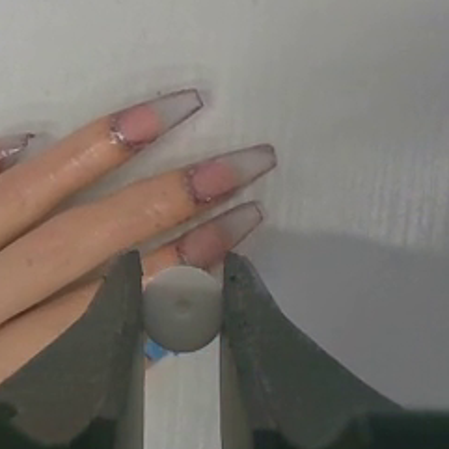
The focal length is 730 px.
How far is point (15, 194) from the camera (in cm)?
19.7
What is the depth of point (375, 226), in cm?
17.4
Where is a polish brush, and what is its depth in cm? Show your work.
Pixel: (183, 315)
Edges: (183, 267), (183, 353)
Apparent size = 353 - 267 = 86 px
Real size ≈ 1.5 cm
Distance = focal length · real size / apparent size = 730 · 1.5 / 86 = 12.7 cm
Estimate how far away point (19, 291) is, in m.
0.20
